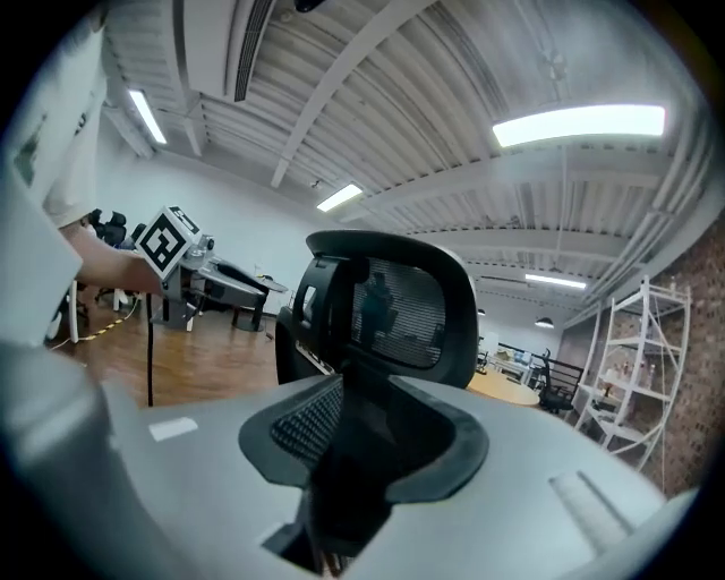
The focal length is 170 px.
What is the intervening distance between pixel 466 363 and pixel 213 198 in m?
4.211

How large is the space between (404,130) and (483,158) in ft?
3.164

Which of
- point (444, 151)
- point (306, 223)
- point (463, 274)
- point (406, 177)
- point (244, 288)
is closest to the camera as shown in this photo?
point (463, 274)

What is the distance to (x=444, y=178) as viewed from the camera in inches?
74.30

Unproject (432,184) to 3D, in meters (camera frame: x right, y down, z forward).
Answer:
(0.935, -1.436, 2.040)

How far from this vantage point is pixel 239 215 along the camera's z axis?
2.823m

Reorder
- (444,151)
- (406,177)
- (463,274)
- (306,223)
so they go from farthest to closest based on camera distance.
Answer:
(306,223), (406,177), (444,151), (463,274)

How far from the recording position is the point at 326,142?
1993 mm

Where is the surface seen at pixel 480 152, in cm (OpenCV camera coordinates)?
(133.2, -155.7, 141.2)

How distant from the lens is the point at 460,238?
10.582 ft

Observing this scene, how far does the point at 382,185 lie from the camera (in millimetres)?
2734

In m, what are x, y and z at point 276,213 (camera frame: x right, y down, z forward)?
(-1.823, -1.594, 3.221)

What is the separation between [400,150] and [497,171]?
3.982 feet

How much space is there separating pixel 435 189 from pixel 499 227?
166.5 cm

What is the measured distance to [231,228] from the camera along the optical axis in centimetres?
279.0

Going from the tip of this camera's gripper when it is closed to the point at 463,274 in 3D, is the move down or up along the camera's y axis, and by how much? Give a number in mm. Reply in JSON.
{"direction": "up", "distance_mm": 67}

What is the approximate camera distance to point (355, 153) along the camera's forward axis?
2126mm

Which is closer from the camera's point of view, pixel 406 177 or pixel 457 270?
pixel 457 270

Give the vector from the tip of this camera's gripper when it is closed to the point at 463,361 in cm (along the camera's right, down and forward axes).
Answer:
(11.5, 2.6, 5.5)

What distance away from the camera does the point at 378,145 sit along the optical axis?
187.4 centimetres

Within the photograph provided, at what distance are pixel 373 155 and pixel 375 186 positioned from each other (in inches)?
29.09

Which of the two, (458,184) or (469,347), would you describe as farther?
(458,184)

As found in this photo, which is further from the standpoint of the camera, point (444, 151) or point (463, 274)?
point (444, 151)

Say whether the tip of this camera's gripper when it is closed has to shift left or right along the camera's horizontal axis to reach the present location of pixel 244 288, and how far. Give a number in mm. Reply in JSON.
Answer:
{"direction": "left", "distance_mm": 167}

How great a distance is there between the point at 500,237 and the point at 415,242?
3592 millimetres

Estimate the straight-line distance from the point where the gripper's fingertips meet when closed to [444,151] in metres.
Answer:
2.490

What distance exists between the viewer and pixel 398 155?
77.22 inches
